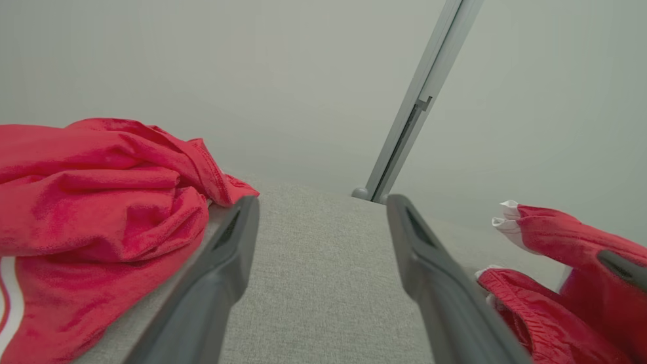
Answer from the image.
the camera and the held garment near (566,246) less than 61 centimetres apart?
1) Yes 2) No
1
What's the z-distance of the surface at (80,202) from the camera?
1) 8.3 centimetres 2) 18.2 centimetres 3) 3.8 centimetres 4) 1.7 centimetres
2
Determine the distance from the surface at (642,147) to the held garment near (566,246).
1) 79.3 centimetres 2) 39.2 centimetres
1
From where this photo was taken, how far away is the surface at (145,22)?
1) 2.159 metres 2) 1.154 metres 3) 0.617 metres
3
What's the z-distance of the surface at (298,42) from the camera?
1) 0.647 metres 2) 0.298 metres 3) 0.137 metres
1
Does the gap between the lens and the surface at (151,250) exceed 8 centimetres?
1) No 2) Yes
2
